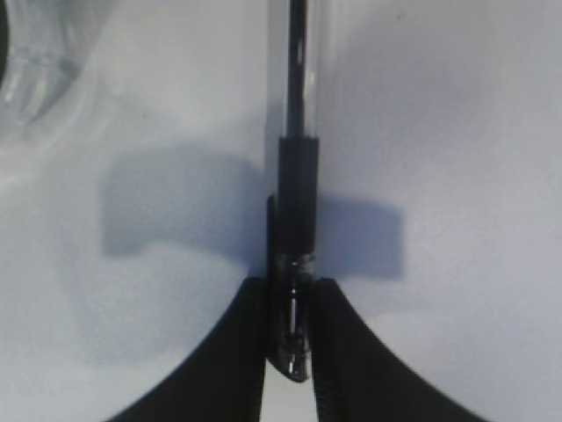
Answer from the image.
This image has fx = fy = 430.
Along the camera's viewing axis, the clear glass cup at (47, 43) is 99 millimetres out.
